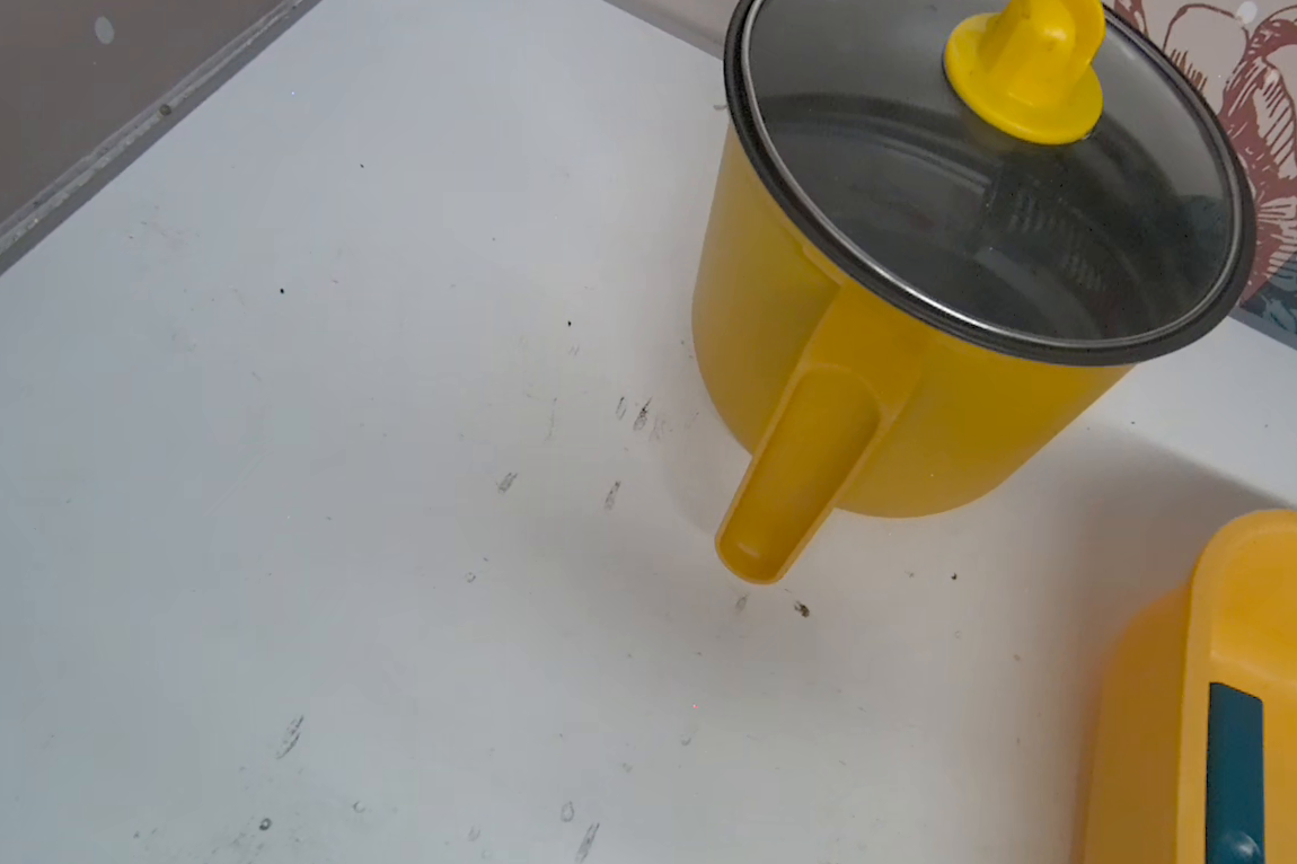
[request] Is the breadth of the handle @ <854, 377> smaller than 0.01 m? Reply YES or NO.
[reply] NO
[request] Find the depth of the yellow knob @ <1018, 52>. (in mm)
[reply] 207 mm
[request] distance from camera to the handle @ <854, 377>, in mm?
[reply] 194 mm
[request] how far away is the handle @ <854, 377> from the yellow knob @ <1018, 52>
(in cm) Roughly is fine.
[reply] 10 cm
